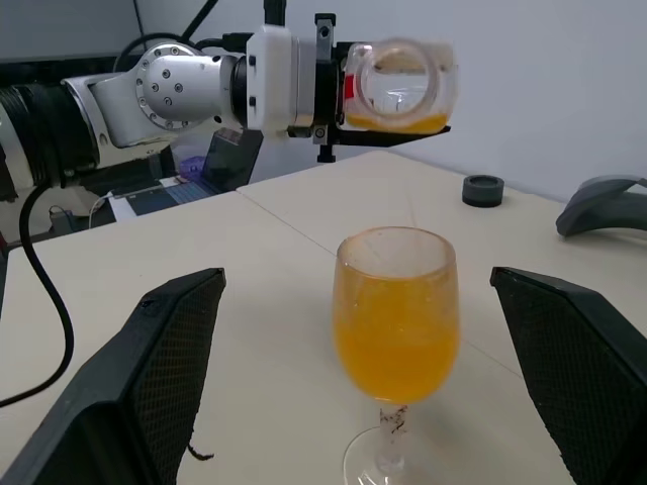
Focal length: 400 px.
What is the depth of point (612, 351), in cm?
6.3
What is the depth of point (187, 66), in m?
0.257
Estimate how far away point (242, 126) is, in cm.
27.2
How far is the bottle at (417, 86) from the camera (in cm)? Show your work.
Actual size ≈ 6.2 cm
Endpoints: (345, 81), (457, 89)
Apparent size = √((457 - 345)² + (89 - 81)²) = 112 px
Distance = focal length × actual size / apparent size = 400 × 6.2 / 112 = 22.1 cm
